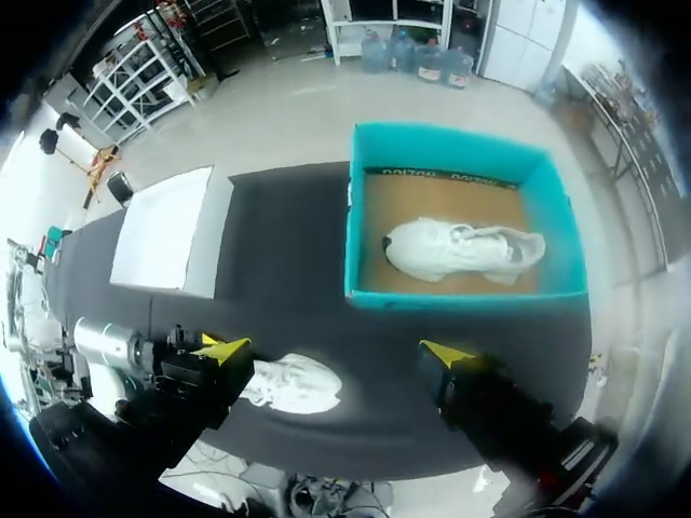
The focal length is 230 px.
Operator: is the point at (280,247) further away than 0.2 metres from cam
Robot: Yes
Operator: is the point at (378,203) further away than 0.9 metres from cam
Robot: No
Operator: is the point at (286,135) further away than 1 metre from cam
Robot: Yes
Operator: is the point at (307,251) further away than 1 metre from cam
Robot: No
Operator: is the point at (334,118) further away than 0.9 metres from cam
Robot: Yes
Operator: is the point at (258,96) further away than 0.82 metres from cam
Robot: Yes
